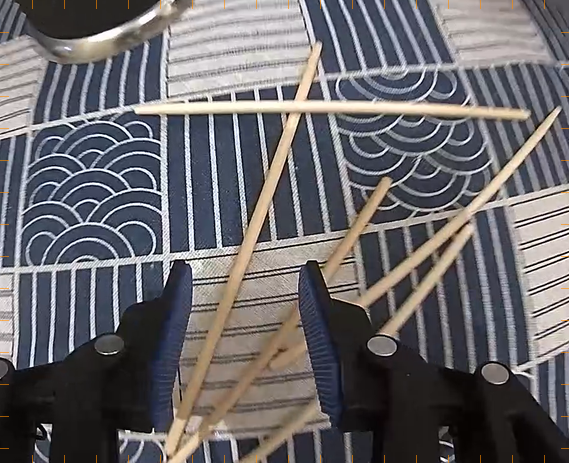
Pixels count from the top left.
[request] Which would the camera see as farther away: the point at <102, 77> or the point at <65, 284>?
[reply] point at <102, 77>
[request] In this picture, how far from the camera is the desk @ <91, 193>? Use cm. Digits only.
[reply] 15.2
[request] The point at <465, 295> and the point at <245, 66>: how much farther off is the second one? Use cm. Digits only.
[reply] 2.4
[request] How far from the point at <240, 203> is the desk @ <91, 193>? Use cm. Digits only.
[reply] 6.5
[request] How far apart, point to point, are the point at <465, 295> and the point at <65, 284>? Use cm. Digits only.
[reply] 16.1
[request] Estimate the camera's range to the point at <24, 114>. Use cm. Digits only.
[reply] 16.2
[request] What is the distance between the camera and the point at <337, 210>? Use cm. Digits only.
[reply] 15.2
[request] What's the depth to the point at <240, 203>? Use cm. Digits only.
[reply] 15.2
